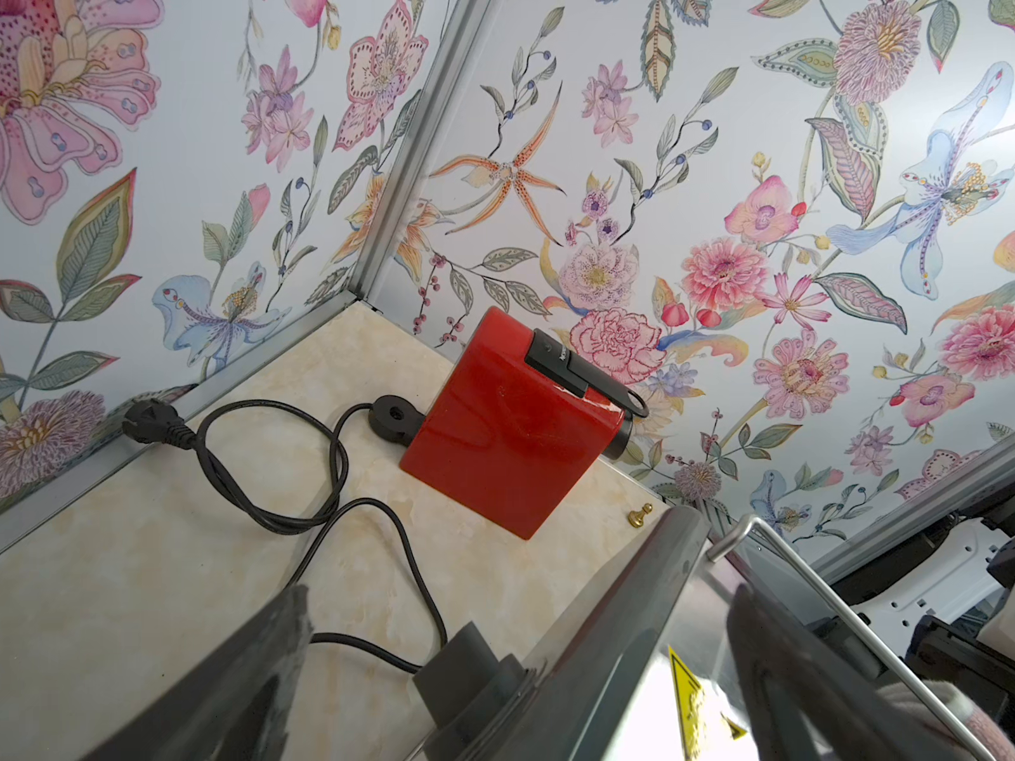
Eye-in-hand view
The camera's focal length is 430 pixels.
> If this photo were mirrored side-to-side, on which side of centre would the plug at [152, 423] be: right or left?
Right
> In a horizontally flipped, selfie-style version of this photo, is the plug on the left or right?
Right
